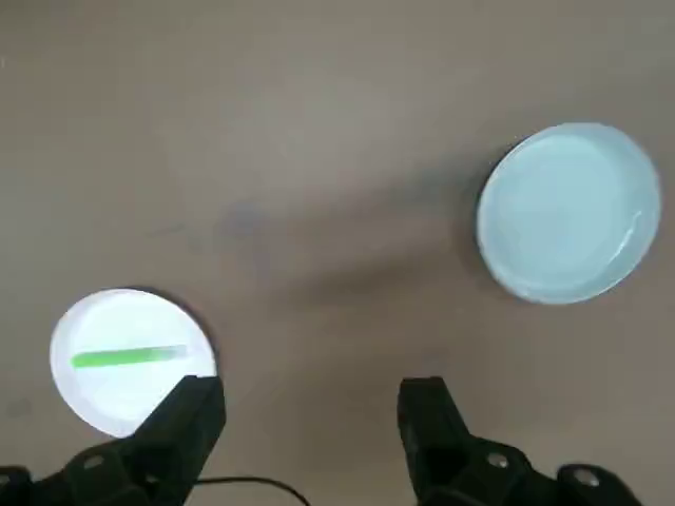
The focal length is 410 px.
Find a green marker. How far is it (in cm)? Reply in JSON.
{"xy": [128, 359], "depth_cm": 46.6}
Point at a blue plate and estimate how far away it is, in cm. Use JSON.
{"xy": [570, 214], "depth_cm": 42.8}
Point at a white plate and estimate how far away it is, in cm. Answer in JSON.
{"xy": [117, 393], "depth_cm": 47.4}
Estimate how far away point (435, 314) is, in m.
0.456
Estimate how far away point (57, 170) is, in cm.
42.6
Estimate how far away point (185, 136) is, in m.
0.419
